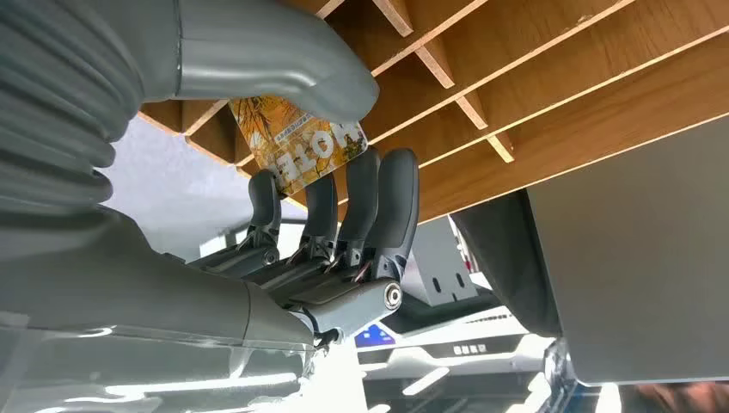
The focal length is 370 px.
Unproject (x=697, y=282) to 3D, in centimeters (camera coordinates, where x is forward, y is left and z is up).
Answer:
(16.9, -15.4, -3.3)

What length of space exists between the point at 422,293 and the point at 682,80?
3.551ft

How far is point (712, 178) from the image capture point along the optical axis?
6.74 inches

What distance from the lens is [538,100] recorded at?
0.425 feet

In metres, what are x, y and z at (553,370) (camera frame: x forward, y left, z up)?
(4.880, -2.524, -2.113)

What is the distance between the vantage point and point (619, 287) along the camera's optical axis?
187mm

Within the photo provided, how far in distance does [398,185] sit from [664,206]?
0.14 meters

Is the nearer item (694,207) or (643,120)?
(643,120)

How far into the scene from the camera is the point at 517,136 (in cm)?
15.8

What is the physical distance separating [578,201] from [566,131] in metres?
0.08

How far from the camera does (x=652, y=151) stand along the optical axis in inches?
7.35

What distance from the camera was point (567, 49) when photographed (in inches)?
4.97

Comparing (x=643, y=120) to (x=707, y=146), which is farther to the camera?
(x=707, y=146)

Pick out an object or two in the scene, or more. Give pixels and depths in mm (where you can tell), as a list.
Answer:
- card (296, 142)
- wooden organizer (550, 95): 127 mm

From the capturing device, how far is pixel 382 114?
0.14m

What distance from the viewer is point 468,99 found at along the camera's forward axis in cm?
13.1

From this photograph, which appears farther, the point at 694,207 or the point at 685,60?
the point at 694,207

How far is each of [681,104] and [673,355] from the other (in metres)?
0.12
